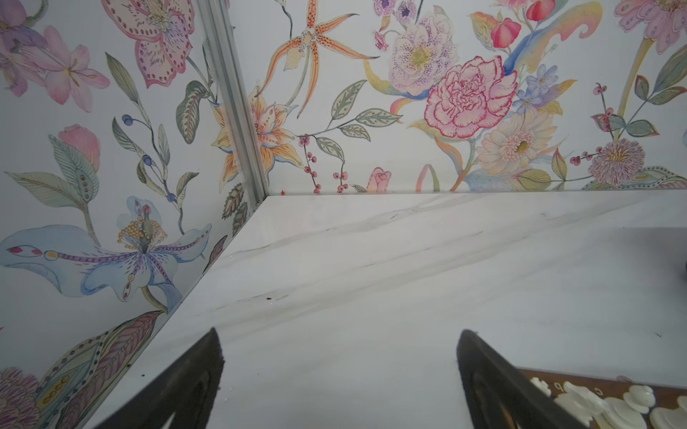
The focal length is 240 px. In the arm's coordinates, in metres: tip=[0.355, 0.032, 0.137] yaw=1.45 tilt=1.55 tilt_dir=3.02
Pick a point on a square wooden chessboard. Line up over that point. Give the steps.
Square wooden chessboard: at (607, 388)
Where the gripper would land: below the picture
Error right in the picture ≈ 0.187 m
Error up in the picture ≈ 0.035 m
Picture right, in the arm's axes = (cos(yaw), sin(yaw)) = (cos(1.45), sin(1.45)) = (0.121, 0.993)
Picture up, in the arm's axes = (-sin(yaw), cos(yaw)) = (-0.993, 0.121)
Move = error right · picture right + error up · picture up = 0.187 · (0.121, 0.993) + 0.035 · (-0.993, 0.121) = (-0.012, 0.190) m
Goal = tip + move = (0.355, 0.032) + (-0.012, 0.190) = (0.343, 0.222) m
Length of the move = √((-0.012)² + 0.190²) = 0.190 m
Already lined up (within 0.02 m)? 0.190 ≥ 0.02, so no
